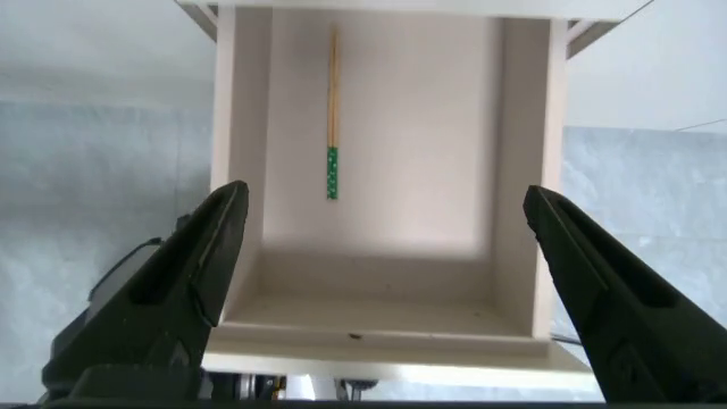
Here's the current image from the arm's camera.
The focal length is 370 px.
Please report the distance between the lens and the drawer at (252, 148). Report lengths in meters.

0.456 meters

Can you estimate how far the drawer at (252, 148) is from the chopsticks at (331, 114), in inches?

4.7 inches

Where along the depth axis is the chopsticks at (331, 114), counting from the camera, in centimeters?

50.9 centimeters

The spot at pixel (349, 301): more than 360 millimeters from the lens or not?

Yes

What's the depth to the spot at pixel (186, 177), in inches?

34.5 inches

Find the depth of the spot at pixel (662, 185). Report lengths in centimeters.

85.7 centimeters

